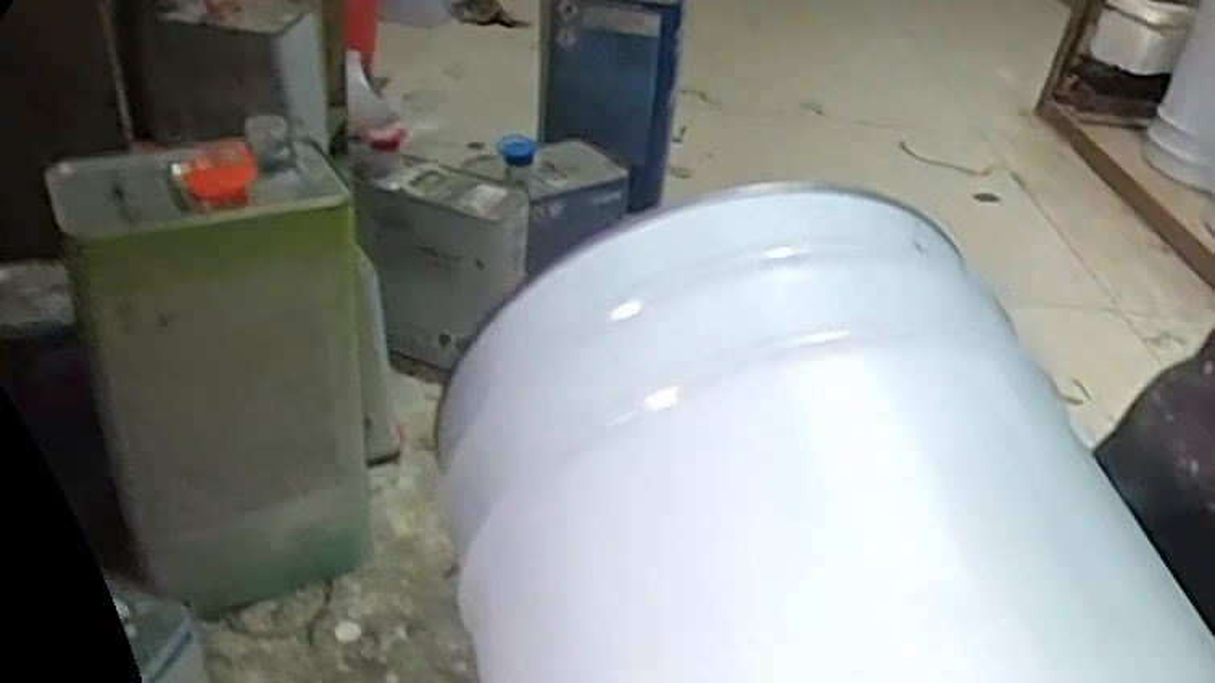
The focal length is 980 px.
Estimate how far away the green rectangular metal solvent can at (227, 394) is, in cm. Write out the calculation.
Edges: (183, 146), (283, 594)
Actual size ≈ 32.3 cm
Apparent size = √((283 - 183)² + (594 - 146)²) = 459 px
Depth = focal length · actual size / apparent size = 980 · 32.3 / 459 = 69.0 cm
